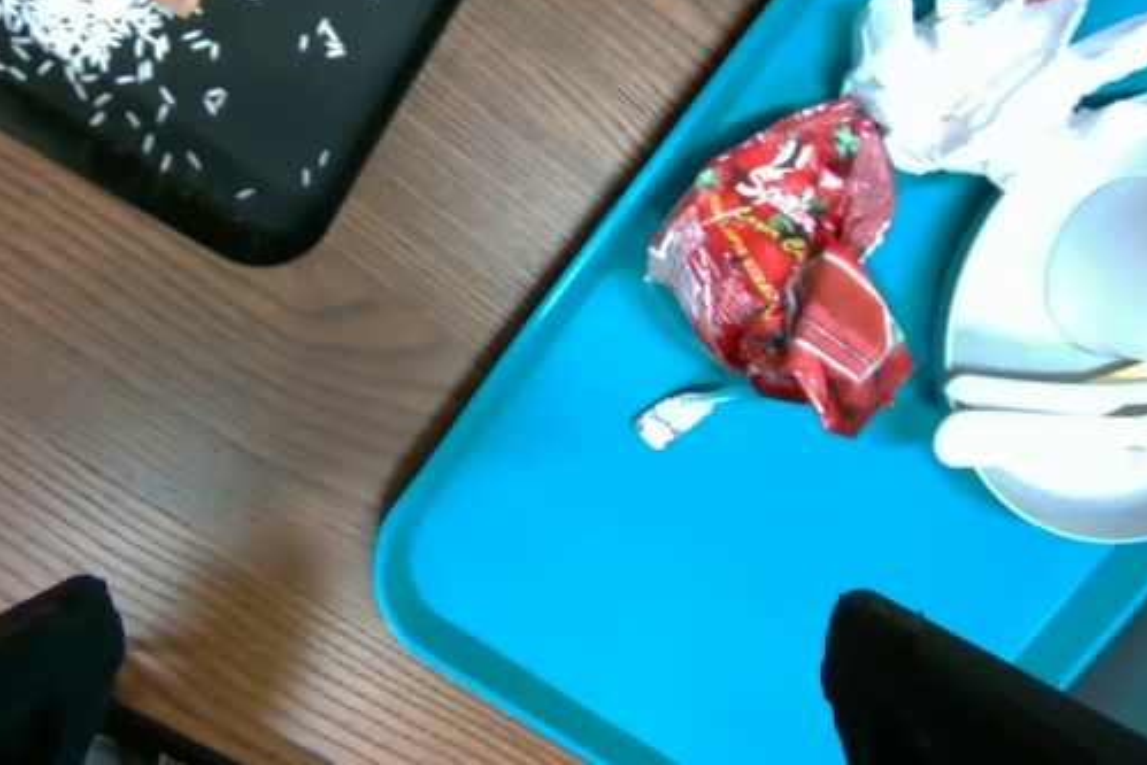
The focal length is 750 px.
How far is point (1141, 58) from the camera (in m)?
0.258
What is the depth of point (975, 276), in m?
0.295
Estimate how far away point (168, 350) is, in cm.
28.5
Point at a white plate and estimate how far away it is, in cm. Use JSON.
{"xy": [1102, 497], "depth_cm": 32.5}
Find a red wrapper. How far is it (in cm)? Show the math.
Position in the image: (784, 212)
Edges: (724, 153), (907, 375)
Apparent size = √((907 − 724)² + (375 − 153)²) = 288 px
Physical size ≈ 11.1 cm
Distance = focal length × physical size / apparent size = 750 × 11.1 / 288 = 28.9 cm
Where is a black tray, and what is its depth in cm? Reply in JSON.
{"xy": [295, 129], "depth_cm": 27.1}
